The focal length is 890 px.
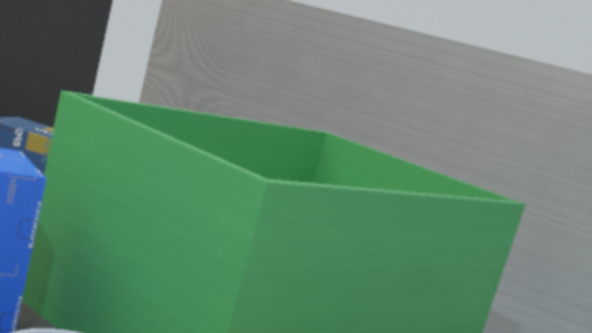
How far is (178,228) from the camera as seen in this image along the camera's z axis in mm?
740

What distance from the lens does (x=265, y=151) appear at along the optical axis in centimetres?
108.7

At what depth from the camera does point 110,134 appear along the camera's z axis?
2.670 ft

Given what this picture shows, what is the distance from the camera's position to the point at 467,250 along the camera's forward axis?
91.3cm

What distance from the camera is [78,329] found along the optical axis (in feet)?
2.720

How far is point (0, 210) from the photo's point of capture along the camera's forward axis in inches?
28.69
